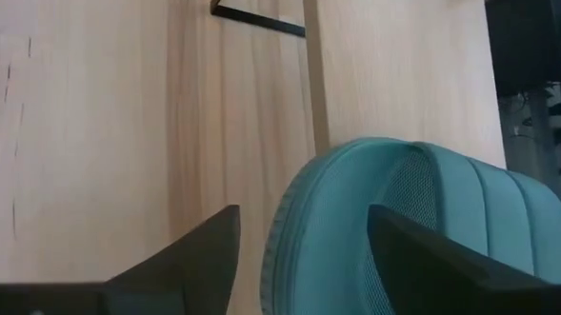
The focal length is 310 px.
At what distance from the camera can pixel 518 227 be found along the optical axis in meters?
0.131

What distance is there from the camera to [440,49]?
0.223 metres

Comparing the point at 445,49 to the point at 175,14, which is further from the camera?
the point at 175,14

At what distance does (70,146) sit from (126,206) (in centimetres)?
5.7

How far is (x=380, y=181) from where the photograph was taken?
0.419 ft

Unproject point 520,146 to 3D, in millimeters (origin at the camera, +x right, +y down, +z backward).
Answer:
(1792, -85, -2292)

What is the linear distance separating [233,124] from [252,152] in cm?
3.2

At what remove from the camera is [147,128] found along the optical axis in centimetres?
24.4

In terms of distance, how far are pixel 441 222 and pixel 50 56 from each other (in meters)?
0.262

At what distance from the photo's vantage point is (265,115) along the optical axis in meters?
0.306

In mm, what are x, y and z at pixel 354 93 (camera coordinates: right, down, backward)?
(40, -35, -169)

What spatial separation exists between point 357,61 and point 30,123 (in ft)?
0.704

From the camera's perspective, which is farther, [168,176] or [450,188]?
[168,176]

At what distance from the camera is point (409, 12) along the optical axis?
0.677 feet

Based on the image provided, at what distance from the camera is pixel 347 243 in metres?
0.117

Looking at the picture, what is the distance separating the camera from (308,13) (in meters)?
0.168

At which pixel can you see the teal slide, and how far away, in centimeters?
(460, 200), 11.9 centimeters

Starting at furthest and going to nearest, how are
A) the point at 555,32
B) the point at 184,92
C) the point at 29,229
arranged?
the point at 555,32 > the point at 184,92 > the point at 29,229
